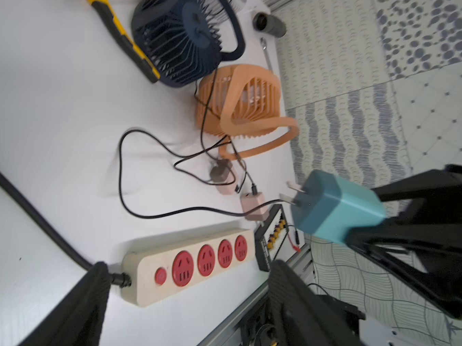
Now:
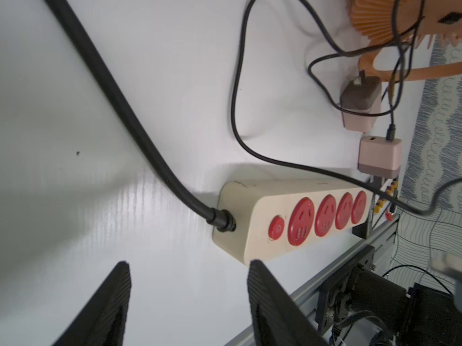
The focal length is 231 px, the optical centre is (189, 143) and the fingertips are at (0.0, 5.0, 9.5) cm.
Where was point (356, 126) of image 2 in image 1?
[226, 191]
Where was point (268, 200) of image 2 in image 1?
[149, 259]
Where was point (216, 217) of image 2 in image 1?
[115, 279]
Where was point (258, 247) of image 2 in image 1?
[149, 292]
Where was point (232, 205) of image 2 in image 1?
[128, 268]
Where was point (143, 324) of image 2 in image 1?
out of view
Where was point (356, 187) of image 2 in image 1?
[236, 233]
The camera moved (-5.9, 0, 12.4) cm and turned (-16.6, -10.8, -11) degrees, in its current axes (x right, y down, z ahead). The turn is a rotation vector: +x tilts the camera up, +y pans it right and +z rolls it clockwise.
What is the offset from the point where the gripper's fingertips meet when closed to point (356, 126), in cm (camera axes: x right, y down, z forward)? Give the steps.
Same point in image 1: (226, 191)
Lens distortion: small
Without the rotation = (226, 191) rotated by (16.6, 10.8, 11) degrees = (267, 135)
Disparity in x = 267 − 356 = -89 px
Pixels from centre = 267 − 189 = 78 px
Depth = (focal length × move right − pixels from centre × move ahead) / disparity = (231 × (-5.9) − 78 × 12.4) / (-89) = (-1362.9 − 967.2) / (-89) = -2330.1 / (-89) = 26.2 cm
Right of the camera = (x − centre x) × depth / focal length = (356 − 189) × 26.2 / 231 = 18.9 cm
Down from the camera = (y − centre y) × depth / focal length = (126 − 143) × 26.2 / 231 = -1.9 cm
Offset = (right, down, depth) − fingertips = (18.9, -1.9, 26.2) − (0.0, 5.0, 9.5) = (18.9, -6.9, 16.7) cm
Between the fingers? no
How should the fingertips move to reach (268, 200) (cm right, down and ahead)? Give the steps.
Same point in image 1: (149, 259)
Lens distortion: small
Without the rotation = (149, 259) rotated by (16.6, 10.8, 11) degrees = (182, 178)
Disparity in x = 182 − 268 = -86 px
Pixels from centre = 182 − 189 = -7 px
Depth = (focal length × move right − pixels from centre × move ahead) / disparity = (231 × (-5.9) − (-7) × 12.4) / (-86) = (-1362.9 − (-86.8)) / (-86) = -1276.1 / (-86) = 14.8 cm
Right of the camera ≈ 5.0 cm
Down from the camera ≈ 3.5 cm
Offset = (right, down, depth) − fingertips = (5.0, 3.5, 14.8) − (0.0, 5.0, 9.5) = (5.0, -1.5, 5.3) cm
Between the fingers? no
